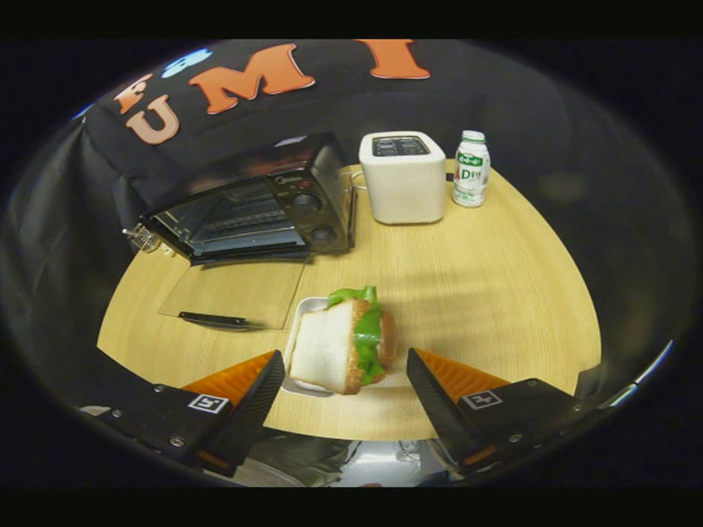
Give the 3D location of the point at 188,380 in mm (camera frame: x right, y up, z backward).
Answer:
(-285, -232, -299)

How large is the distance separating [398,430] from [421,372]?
19.5cm

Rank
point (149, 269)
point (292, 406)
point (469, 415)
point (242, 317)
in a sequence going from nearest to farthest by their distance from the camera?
point (469, 415) < point (292, 406) < point (242, 317) < point (149, 269)

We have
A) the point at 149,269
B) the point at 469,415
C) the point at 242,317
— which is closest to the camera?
the point at 469,415

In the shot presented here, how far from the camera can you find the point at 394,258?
379mm

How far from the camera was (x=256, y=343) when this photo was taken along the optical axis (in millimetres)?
328

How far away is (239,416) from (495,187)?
59.5cm

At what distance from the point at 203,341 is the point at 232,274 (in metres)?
0.158

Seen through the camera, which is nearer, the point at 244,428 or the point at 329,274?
the point at 244,428

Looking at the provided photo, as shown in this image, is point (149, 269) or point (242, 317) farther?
point (149, 269)

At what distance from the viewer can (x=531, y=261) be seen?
32.4 cm

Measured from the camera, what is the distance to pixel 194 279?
0.441 meters

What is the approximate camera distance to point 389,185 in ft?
1.142

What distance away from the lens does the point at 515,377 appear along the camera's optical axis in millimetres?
226

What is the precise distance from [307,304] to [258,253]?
17.0 cm

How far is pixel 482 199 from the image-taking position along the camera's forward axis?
414mm

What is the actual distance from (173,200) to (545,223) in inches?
27.13

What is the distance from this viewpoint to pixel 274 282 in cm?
39.2

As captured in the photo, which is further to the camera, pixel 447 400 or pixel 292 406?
pixel 292 406

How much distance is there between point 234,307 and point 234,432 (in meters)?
0.354

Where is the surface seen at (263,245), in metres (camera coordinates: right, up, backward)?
(-0.156, 0.038, -0.408)

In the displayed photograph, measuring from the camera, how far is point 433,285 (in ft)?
1.105

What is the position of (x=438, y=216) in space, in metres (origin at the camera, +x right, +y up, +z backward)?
(0.152, 0.096, -0.396)
